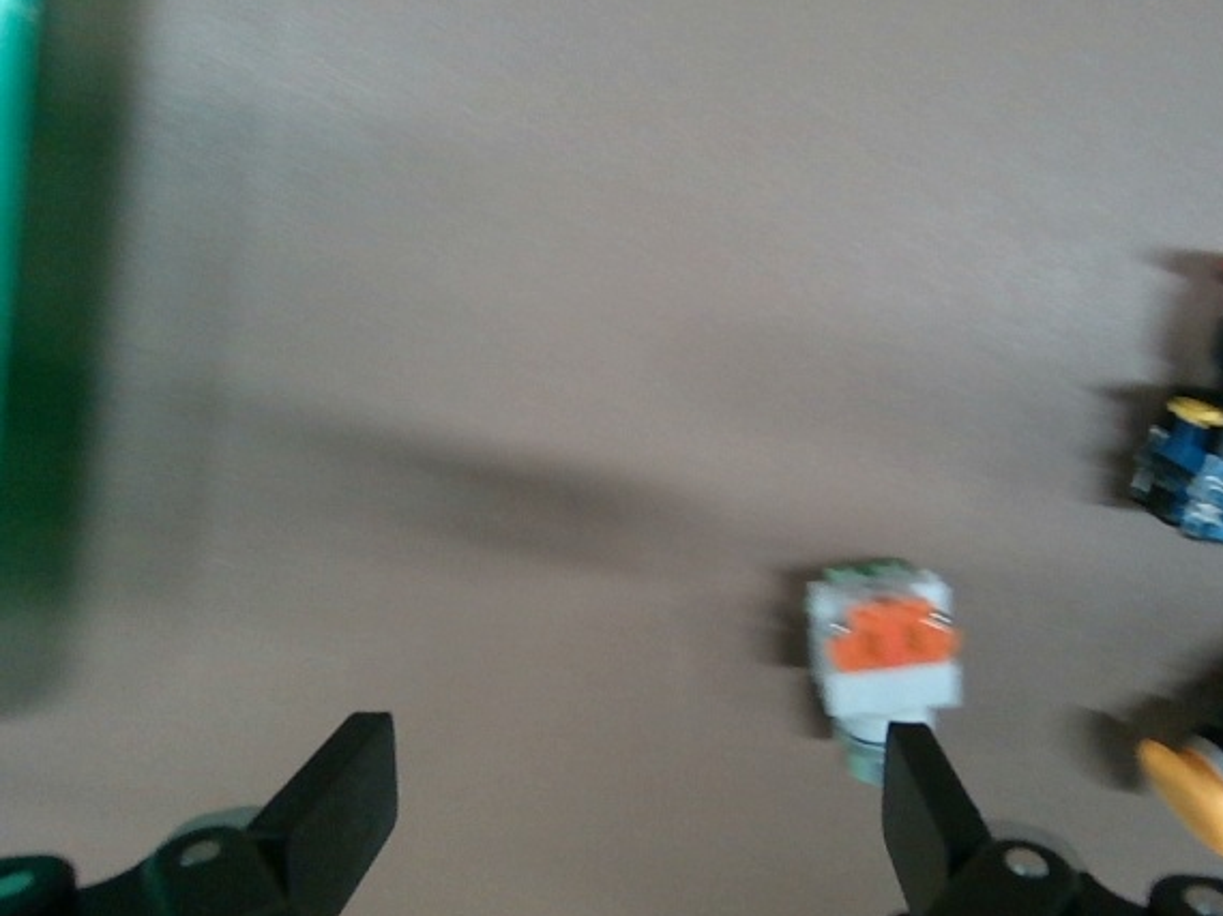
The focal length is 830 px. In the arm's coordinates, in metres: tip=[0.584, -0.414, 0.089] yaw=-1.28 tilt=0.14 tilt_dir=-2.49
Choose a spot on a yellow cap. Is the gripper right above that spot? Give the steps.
Yellow cap: pixel (1189, 784)
Going straight down, the gripper lands at: (644, 591)
Error right in the image ≈ 0.164 m
Error up in the image ≈ -0.059 m
Image right, in the arm's axes = (cos(yaw), sin(yaw)) = (cos(-1.28), sin(-1.28)) = (0.287, -0.958)
Image up, in the arm's axes = (-sin(yaw), cos(yaw)) = (0.958, 0.287)
Move = error right · image right + error up · image up = 0.164 · (0.287, -0.958) + (-0.059) · (0.958, 0.287) = (-0.009, -0.174) m
Goal = tip + move = (0.584, -0.414) + (-0.009, -0.174) = (0.575, -0.588) m
Length of the move = √((-0.009)² + (-0.174)²) = 0.174 m
Lined up (within 0.02 m)? 0.174 ≥ 0.02, so no
